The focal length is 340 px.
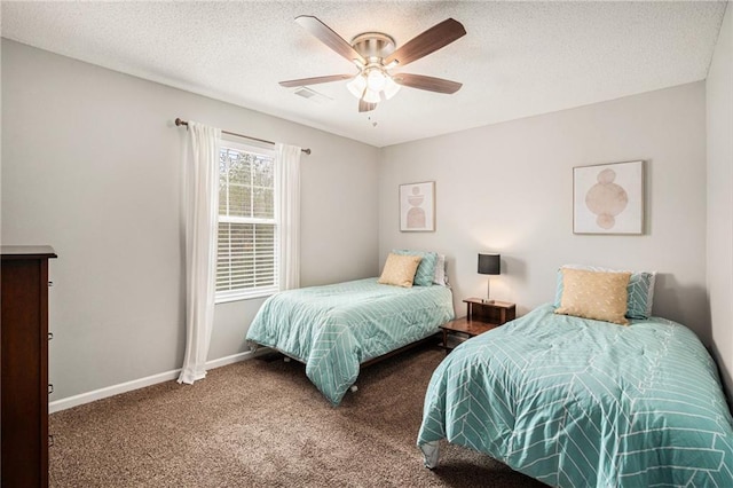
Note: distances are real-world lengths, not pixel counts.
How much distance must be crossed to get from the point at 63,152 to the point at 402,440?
3.11m

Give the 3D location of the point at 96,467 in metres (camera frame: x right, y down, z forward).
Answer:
(-1.50, 1.24, 1.90)

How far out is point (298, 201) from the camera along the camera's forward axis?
12.8 ft

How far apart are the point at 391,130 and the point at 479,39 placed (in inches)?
82.4

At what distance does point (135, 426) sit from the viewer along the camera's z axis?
2305 mm

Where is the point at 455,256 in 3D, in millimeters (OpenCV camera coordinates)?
(1126, 153, 4355)

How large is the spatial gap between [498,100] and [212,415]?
3.62m

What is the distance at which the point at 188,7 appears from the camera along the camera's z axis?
6.52ft

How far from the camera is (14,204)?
2305 millimetres

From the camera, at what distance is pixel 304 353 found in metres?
2.91

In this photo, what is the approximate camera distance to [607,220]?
324 cm

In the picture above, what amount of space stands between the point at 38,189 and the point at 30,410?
181 cm

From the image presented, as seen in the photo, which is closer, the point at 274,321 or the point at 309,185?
the point at 274,321

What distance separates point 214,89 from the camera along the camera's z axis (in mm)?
3115

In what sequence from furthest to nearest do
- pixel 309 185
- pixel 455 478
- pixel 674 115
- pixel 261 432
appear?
pixel 309 185
pixel 674 115
pixel 261 432
pixel 455 478

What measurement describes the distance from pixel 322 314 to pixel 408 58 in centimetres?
198

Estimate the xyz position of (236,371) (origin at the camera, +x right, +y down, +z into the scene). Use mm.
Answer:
(-1231, 1209, 3250)

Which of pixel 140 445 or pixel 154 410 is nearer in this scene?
pixel 140 445

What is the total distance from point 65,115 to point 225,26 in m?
1.42

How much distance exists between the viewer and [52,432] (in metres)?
2.23

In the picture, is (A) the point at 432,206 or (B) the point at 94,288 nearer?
(B) the point at 94,288

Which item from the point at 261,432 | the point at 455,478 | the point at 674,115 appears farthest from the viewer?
the point at 674,115

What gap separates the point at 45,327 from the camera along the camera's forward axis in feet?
4.35
